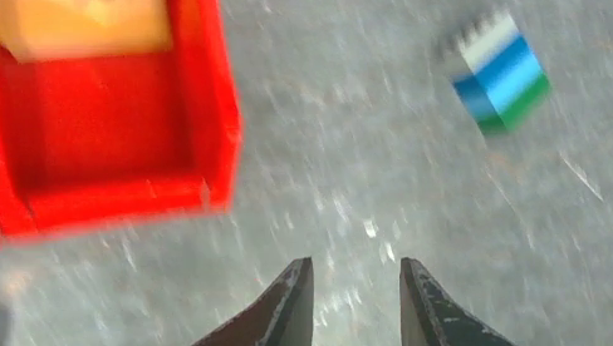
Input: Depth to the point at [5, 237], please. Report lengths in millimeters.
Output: It's about 296 millimeters away.
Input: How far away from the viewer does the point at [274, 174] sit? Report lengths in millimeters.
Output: It's 386 millimeters away.
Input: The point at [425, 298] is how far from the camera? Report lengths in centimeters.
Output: 10.5 centimeters from the camera.
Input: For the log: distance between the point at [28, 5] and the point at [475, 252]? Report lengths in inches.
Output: Somewhere around 14.0 inches.
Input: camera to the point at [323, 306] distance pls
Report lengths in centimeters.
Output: 39.1 centimeters.
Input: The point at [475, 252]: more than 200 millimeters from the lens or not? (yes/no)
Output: yes
